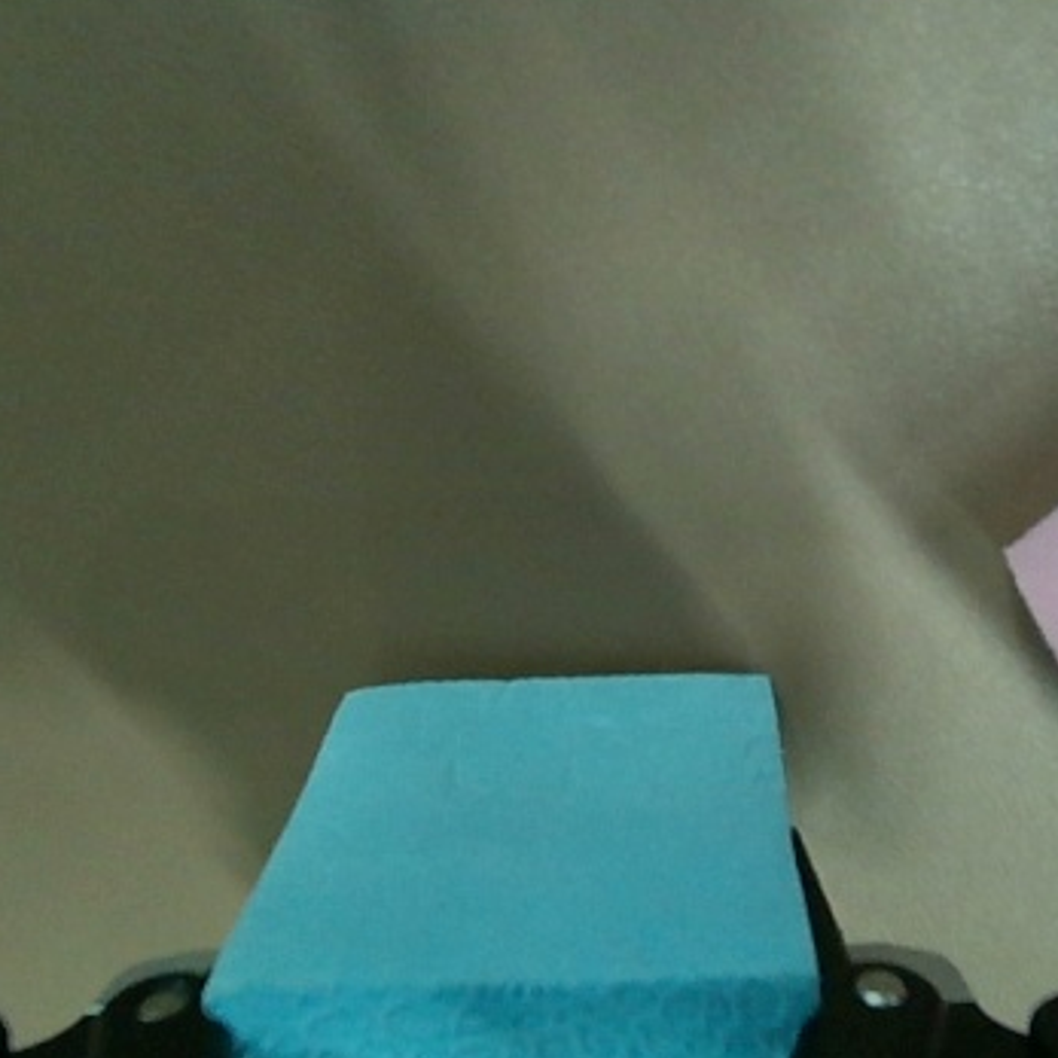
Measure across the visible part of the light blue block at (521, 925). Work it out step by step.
Actual size ≈ 5.6 cm
Endpoints: (239, 925), (806, 925)
Apparent size = 806 − 239 = 567 px
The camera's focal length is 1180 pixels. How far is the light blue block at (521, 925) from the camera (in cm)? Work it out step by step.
Depth = focal length × actual size ÷ apparent size = 1180 × 5.6 ÷ 567 = 11.7 cm
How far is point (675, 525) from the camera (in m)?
0.158
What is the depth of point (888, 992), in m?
0.112
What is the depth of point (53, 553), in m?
0.169
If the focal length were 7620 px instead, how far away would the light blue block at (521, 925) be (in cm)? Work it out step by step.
Depth = focal length × actual size ÷ apparent size = 7620 × 5.6 ÷ 567 = 75.3 cm
